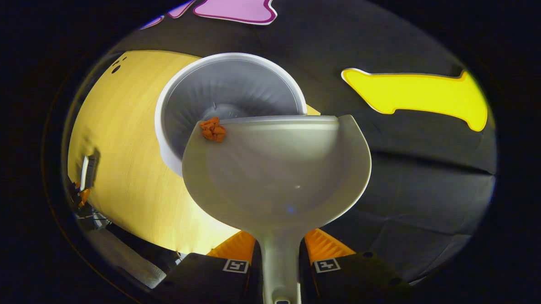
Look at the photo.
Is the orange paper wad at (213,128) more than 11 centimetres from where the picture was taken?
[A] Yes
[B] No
A
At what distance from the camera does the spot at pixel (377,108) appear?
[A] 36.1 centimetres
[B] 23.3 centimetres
B
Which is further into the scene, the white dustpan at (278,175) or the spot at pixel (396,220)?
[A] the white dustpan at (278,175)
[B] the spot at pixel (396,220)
B
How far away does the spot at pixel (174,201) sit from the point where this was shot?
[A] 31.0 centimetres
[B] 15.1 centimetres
A
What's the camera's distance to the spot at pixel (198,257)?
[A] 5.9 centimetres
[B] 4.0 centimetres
A
